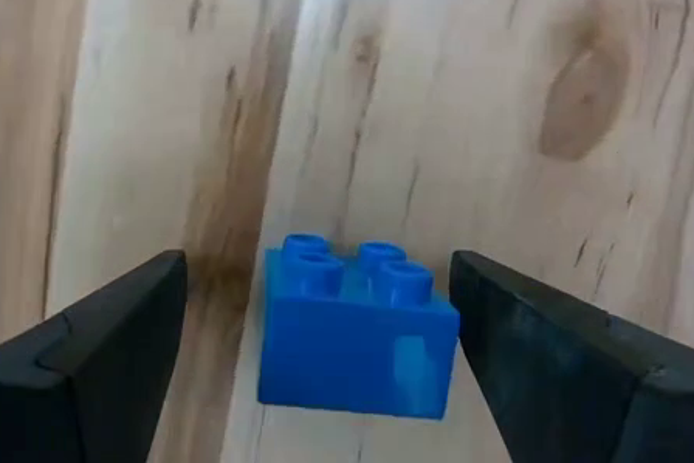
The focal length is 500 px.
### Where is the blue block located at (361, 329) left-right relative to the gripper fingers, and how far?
Best guess: 0.3 cm to the right.

